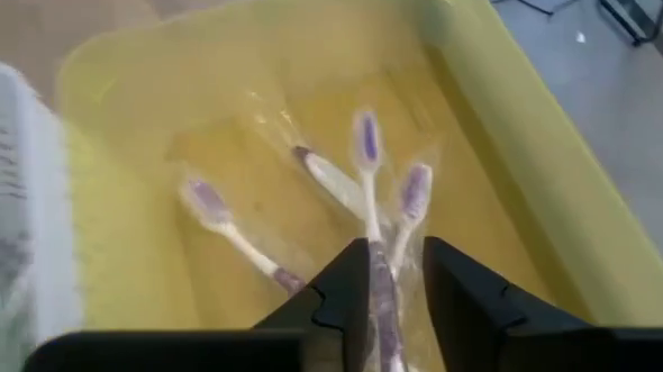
Should the end effector go left or right so it's aligned with the yellow bin located at (198, 91)?
left
Vertically, in the gripper's view, how far is the yellow bin located at (198, 91) from the jaws' center line? No need to be exact. Say it as you would aloud.
up three centimetres
Suppose you drive the end effector forward by 18 centimetres. Would you still come up short of the yellow bin located at (198, 91)? (Y/N)
N
How much should the hand move in the plane at right angles to the fingers to point right at the white basket located at (41, 312)? No need to be exact. Say it as you would aloud.
left nine centimetres and down one centimetre
What is the depth gap between the gripper fingertips and the toothbrush located at (203, 200), along the approach direction only? No need to be exact. Say it as you would aloud.
eight centimetres
Tell me the distance from the camera to the white basket located at (41, 312). No need to be exact. Say it as you would aloud.
nine centimetres
Is the toothbrush located at (203, 200) to the gripper's left or to its right?
left
